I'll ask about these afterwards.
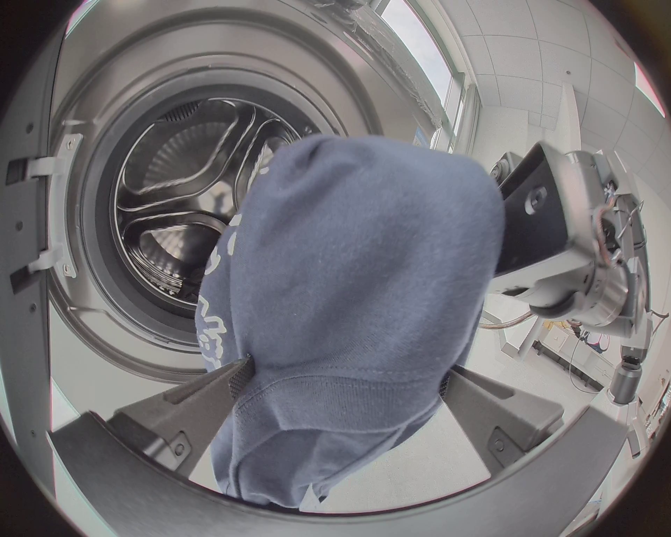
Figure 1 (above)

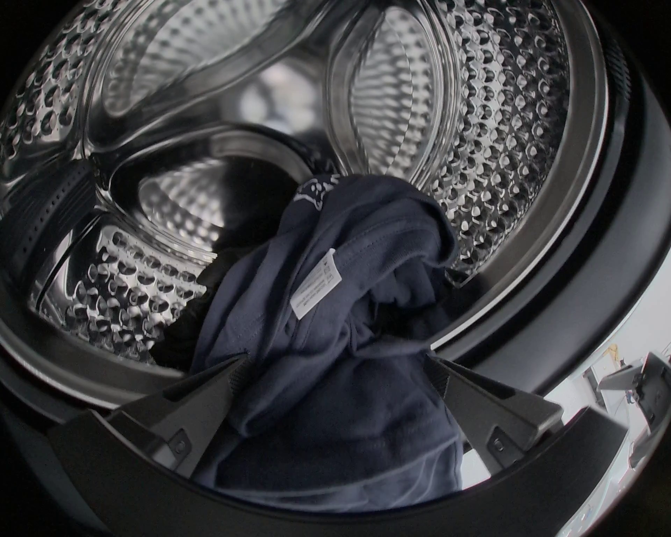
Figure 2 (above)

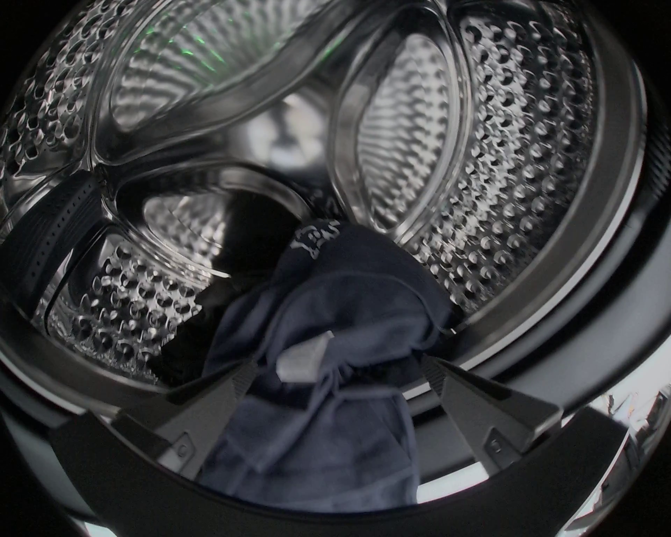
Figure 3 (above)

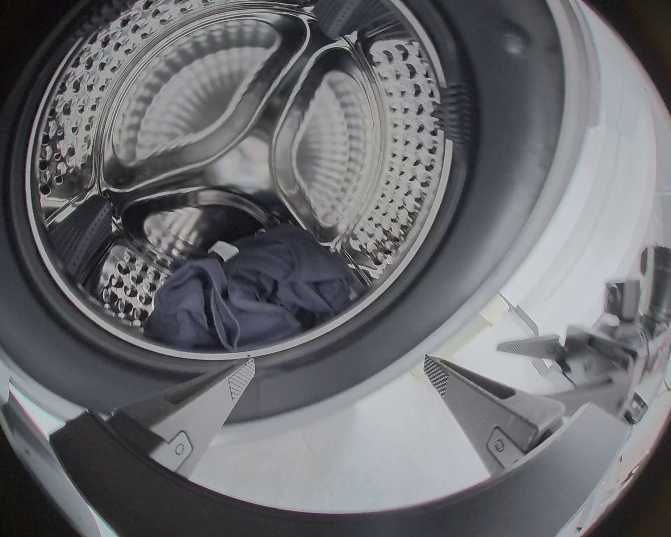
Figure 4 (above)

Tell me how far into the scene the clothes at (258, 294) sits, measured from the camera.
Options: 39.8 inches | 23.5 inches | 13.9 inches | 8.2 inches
8.2 inches
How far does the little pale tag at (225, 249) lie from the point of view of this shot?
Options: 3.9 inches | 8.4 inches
8.4 inches
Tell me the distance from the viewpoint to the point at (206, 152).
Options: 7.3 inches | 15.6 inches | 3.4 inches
7.3 inches
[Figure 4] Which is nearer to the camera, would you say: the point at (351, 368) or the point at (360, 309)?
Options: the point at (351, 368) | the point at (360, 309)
the point at (351, 368)
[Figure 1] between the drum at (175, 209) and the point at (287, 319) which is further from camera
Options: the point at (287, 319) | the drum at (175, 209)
the drum at (175, 209)
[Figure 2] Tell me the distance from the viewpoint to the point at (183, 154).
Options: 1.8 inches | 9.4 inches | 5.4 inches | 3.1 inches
5.4 inches
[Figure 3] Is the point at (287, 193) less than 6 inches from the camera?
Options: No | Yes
No
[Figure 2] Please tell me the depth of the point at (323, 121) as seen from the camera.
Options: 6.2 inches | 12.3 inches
6.2 inches
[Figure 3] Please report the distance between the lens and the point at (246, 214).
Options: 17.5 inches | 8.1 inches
8.1 inches
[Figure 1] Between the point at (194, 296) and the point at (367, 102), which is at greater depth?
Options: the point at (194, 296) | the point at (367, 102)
the point at (194, 296)
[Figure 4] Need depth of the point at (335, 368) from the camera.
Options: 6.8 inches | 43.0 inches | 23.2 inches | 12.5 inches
6.8 inches
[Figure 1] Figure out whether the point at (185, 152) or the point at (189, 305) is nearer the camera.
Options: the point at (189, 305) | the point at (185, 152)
the point at (189, 305)
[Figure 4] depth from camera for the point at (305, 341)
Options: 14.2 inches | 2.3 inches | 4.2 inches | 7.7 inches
7.7 inches
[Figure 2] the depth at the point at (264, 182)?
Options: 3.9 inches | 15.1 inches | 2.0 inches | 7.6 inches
7.6 inches
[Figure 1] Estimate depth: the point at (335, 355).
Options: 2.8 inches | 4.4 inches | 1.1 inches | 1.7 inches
2.8 inches
